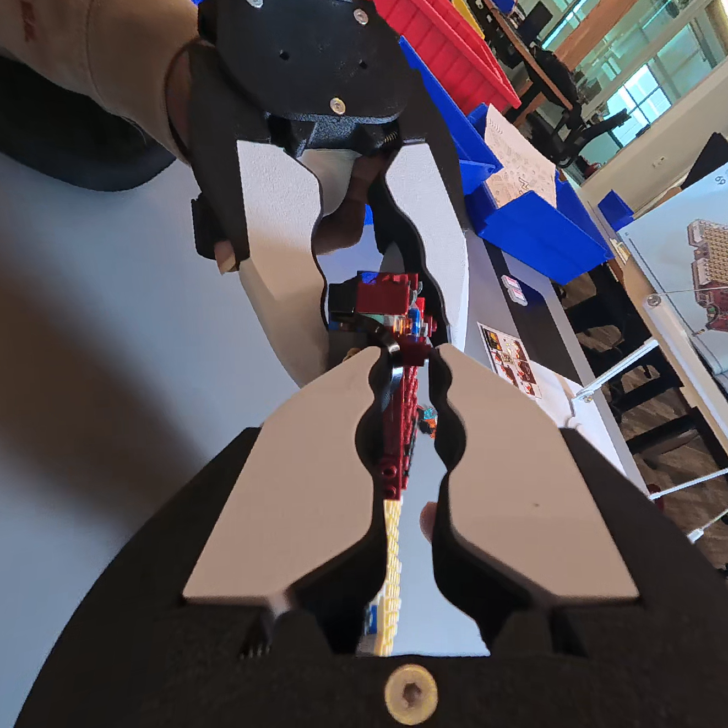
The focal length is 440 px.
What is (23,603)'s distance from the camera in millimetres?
169

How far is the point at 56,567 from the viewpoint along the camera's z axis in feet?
0.591

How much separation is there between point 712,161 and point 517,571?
2248 mm

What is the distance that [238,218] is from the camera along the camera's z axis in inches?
6.04

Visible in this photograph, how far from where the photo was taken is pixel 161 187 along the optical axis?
12.87 inches

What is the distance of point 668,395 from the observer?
3631 millimetres

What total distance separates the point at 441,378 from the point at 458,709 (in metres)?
0.076

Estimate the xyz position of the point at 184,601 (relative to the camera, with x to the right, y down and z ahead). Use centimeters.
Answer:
(-2.5, 3.4, 6.5)

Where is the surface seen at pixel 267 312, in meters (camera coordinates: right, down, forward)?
(-0.030, -0.017, 0.155)

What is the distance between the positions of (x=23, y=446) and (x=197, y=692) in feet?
0.615

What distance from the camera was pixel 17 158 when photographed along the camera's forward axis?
270 mm

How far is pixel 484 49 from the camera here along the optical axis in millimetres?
930

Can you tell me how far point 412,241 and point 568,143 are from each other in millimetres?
4133

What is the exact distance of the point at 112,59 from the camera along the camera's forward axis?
228 mm

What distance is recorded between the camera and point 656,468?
8.869ft

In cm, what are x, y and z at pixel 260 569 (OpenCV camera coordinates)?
(-1.5, 3.1, 6.8)
